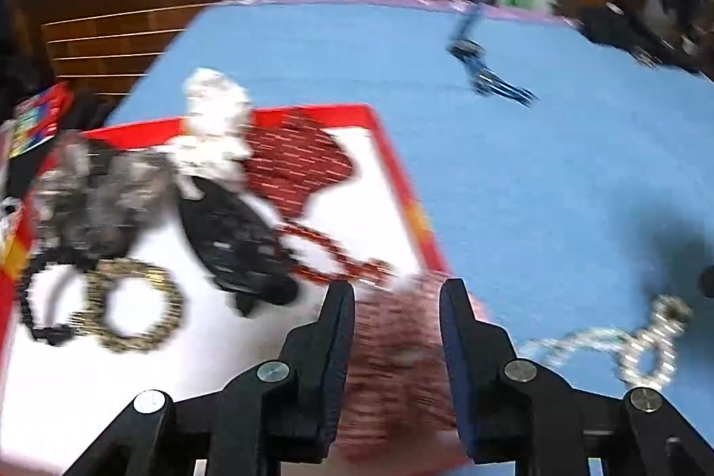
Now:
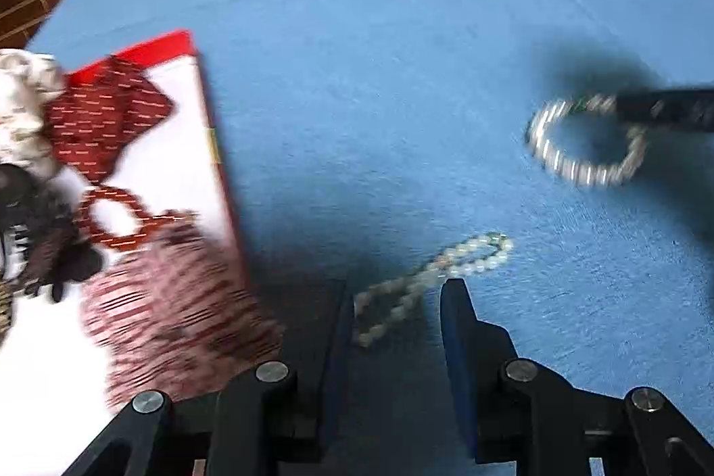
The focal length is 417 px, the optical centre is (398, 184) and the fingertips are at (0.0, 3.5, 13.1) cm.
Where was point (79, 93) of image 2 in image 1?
[276, 134]
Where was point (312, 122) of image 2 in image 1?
[477, 213]
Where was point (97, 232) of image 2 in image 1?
[295, 264]
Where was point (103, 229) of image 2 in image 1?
[301, 262]
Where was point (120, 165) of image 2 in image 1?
[310, 209]
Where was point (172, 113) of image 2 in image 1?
[356, 175]
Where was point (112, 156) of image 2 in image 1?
[303, 199]
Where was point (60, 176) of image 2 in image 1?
[250, 203]
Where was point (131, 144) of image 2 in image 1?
[318, 193]
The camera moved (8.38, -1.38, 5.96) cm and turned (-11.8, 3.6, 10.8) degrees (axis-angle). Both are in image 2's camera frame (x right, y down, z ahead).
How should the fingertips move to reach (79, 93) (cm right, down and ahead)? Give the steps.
Same point in image 1: (276, 134)
Lens distortion: too large to triangulate
Estimated depth ≈ 18.4 cm
Right of the camera ≈ -18.4 cm
Down from the camera ≈ -5.2 cm
From the fingertips = (right, down, depth) − fingertips = (-18.4, -5.2, 18.4) − (0.0, 3.5, 13.1) = (-18.4, -8.7, 5.3) cm
Between the fingers? no
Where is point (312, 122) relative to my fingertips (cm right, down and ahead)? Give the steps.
Same point in image 1: (477, 213)
Lens distortion: small
With the camera's turn undone = (477, 213) rotated by (11.8, -3.6, -10.8) degrees = (447, 114)
Disparity in x = 447 − 312 = 135 px
Pixels from centre = 447 − 398 = 49 px
Depth = (focal length × move right − pixels from centre × move ahead) / disparity = (417 × 8.38 − 49 × 5.96) / 135 = (3494.46 − 292.04) / 135 = 3202.42 / 135 = 23.7 cm
Right of the camera = (x − centre x) × depth / focal length = (312 − 398) × 23.7 / 417 = -4.9 cm
Down from the camera = (y − centre y) × depth / focal length = (122 − 184) × 23.7 / 417 = -3.5 cm
From the fingertips = (right, down, depth) − fingertips = (-4.9, -3.5, 23.7) − (0.0, 3.5, 13.1) = (-4.9, -7.0, 10.6) cm
Between the fingers? no
